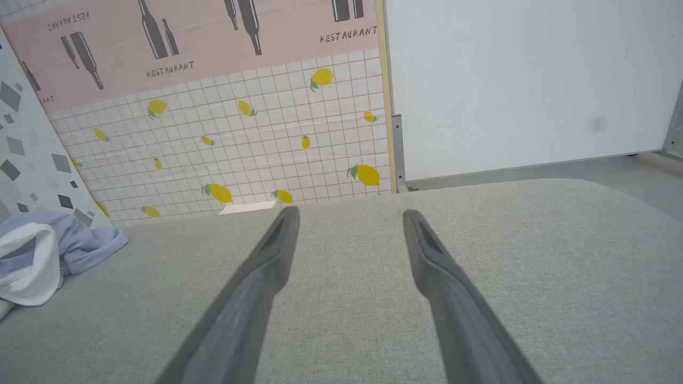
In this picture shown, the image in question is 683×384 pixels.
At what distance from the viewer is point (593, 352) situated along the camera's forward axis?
0.184 m

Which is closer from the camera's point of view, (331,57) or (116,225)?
(331,57)

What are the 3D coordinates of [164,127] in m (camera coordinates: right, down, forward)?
(-0.601, -0.220, 0.873)

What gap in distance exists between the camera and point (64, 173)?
973 millimetres

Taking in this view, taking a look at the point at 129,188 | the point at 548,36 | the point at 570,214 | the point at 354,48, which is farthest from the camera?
the point at 129,188

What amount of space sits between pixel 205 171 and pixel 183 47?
1.301 ft

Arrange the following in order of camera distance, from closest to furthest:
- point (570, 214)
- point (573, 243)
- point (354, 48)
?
point (573, 243)
point (570, 214)
point (354, 48)

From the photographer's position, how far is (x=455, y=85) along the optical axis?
3.062ft

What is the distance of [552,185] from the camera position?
16.20 inches

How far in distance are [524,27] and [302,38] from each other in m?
0.725

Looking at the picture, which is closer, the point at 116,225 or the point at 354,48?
the point at 354,48

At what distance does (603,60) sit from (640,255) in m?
0.995

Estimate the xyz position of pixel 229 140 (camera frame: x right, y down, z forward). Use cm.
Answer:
(-37.9, -17.4, 88.2)

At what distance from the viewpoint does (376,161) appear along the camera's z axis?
0.878m

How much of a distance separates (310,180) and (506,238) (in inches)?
27.49

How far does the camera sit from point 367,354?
20.4cm

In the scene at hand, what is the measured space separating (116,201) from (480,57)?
146.5cm

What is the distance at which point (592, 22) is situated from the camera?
0.816 m

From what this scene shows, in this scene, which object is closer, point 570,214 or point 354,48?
point 570,214

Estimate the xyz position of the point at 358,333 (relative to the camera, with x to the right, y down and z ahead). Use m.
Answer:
(0.013, 0.118, 0.220)

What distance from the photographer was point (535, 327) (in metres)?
0.206

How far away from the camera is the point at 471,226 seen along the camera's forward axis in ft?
1.093

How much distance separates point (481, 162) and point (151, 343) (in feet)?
3.696
